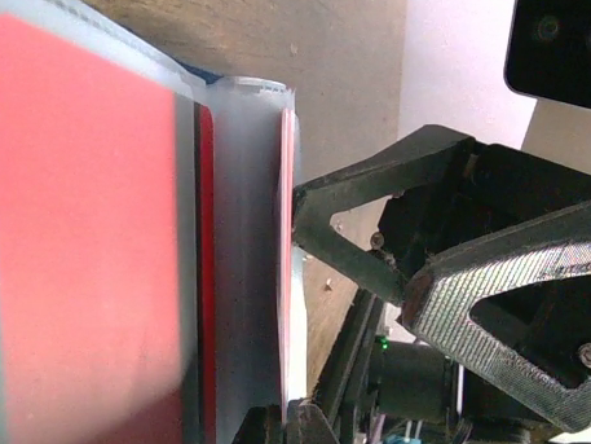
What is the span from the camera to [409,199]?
0.182 metres

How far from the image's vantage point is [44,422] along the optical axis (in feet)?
0.206

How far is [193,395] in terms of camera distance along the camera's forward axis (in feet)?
0.339

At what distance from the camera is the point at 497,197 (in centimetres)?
17.2

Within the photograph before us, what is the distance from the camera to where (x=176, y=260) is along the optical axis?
0.315ft

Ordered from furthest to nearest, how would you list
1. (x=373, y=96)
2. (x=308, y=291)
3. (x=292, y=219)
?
1. (x=373, y=96)
2. (x=308, y=291)
3. (x=292, y=219)

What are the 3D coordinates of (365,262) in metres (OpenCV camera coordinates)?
(0.023, 0.013, 0.165)

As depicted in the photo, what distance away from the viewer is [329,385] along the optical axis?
0.998ft

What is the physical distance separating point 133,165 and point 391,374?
1.184ft

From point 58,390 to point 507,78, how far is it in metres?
0.165

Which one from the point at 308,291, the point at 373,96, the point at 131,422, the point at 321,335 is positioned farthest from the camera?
the point at 373,96

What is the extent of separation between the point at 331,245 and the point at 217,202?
1.99 inches

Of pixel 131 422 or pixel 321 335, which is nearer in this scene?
pixel 131 422

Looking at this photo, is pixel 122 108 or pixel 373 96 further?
pixel 373 96

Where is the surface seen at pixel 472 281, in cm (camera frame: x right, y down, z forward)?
(3.7, 1.2, 10.5)

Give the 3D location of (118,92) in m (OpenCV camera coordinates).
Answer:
(-0.026, -0.019, 0.076)

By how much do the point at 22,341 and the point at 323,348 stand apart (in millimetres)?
223

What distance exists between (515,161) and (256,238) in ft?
0.330

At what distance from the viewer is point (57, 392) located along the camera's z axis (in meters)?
0.065

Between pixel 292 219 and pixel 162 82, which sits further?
pixel 292 219

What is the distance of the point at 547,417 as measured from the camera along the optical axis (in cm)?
13.1

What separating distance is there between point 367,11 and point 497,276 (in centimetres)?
25.4

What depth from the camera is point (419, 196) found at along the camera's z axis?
0.178 m
